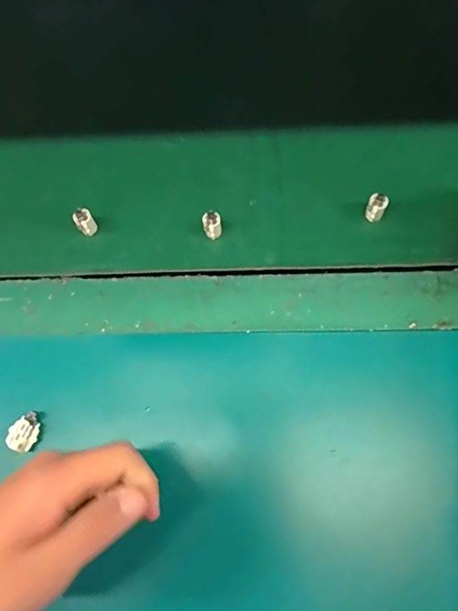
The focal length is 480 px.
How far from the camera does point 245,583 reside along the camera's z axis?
1.138 ft

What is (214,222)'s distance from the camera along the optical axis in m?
0.400

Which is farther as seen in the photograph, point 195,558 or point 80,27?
point 80,27

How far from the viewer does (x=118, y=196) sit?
0.419 meters

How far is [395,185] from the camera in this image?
414 millimetres

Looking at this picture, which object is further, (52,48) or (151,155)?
(52,48)

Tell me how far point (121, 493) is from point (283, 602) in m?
0.170

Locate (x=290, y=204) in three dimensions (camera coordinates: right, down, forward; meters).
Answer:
(0.053, -0.087, 0.416)

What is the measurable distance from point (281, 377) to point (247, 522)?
110 millimetres

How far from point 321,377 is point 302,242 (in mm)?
116

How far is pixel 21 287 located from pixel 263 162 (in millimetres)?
234

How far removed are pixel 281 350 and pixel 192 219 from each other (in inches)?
5.33

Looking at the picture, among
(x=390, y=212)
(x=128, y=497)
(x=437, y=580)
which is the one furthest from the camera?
(x=390, y=212)

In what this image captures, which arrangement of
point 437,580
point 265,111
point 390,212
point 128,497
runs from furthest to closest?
point 265,111
point 390,212
point 437,580
point 128,497

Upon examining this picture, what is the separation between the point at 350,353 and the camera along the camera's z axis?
375 mm

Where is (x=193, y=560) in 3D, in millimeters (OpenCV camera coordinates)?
(-26, 185, 351)

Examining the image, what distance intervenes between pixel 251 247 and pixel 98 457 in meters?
0.217

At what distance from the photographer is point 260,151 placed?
429 mm

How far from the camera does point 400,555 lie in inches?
13.35

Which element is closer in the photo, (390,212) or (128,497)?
(128,497)

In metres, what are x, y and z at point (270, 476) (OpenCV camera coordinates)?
(0.031, 0.130, 0.367)

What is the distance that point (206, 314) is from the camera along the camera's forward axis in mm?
386

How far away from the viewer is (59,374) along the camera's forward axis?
0.378 m
